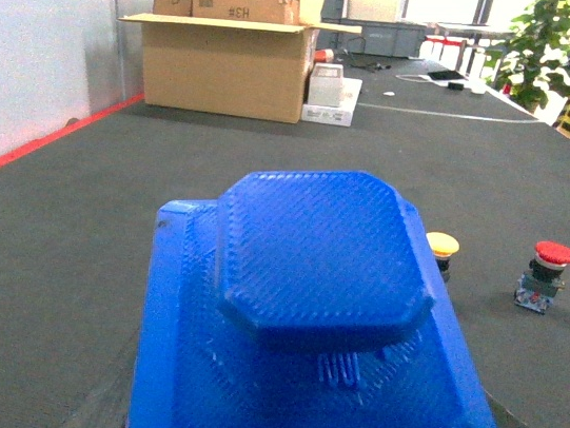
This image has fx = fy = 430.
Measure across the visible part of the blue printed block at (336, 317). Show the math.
Real size ≈ 5.2 cm
Endpoints: (143, 317), (454, 317)
Size in pixels = 454 - 143 = 311 px
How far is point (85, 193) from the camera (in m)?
0.740
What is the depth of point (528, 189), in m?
0.868
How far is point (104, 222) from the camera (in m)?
0.650
